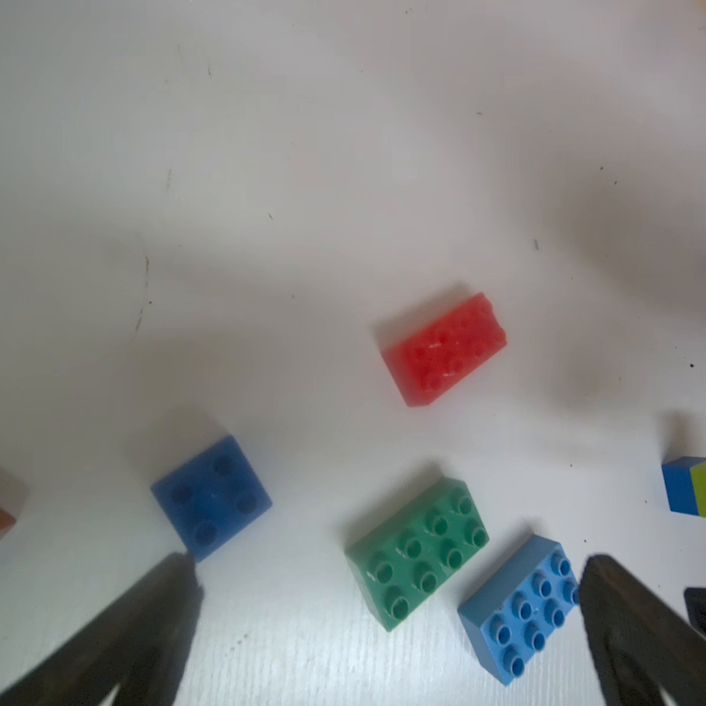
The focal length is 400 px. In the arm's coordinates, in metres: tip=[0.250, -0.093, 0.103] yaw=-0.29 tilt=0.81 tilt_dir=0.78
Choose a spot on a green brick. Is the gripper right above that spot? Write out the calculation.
Green brick: pixel (405, 557)
Spot straight below the gripper: (296, 515)
Offset right in the picture ≈ 0.043 m
Offset up in the picture ≈ -0.016 m
Picture right, in the arm's axes = (cos(yaw), sin(yaw)) = (cos(-0.29), sin(-0.29)) = (0.958, -0.286)
Picture up, in the arm's axes = (-sin(yaw), cos(yaw)) = (0.286, 0.958)
Move = offset right × picture right + offset up × picture up = 0.043 × (0.958, -0.286) + (-0.016) × (0.286, 0.958) = (0.037, -0.028) m
Goal = tip + move = (0.250, -0.093) + (0.037, -0.028) = (0.287, -0.121) m
Distance to move = √(0.037² + (-0.028)²) = 0.046 m
Lined up (within 0.02 m)? 0.046 ≥ 0.02, so no
